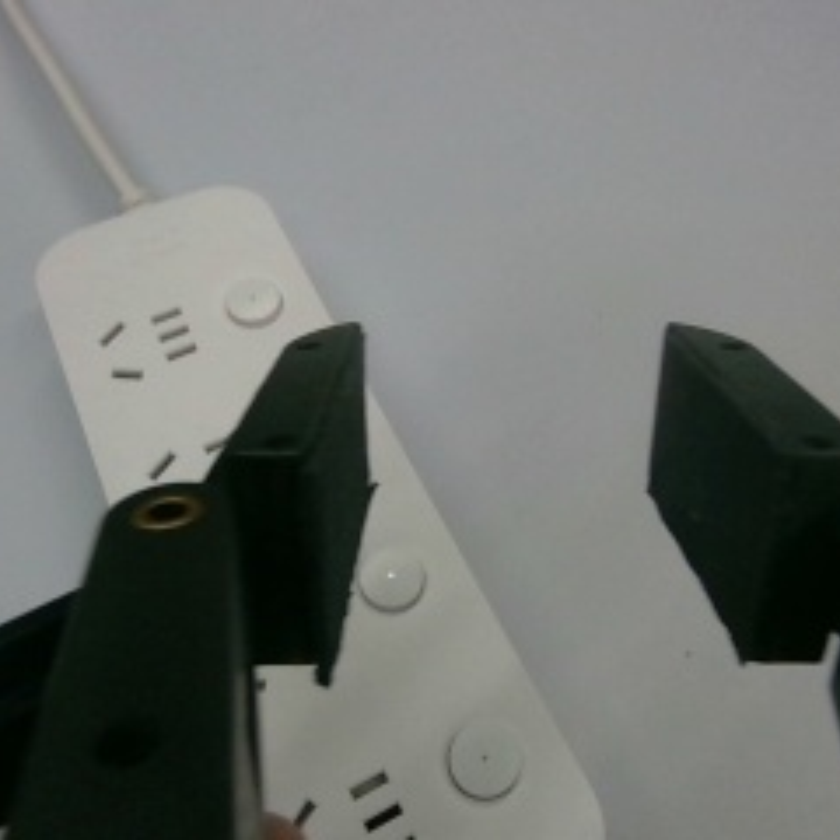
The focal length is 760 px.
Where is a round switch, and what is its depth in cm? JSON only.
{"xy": [488, 754], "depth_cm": 15.4}
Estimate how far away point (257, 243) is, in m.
0.22
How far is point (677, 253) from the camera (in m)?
0.26
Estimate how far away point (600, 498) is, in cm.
21.5
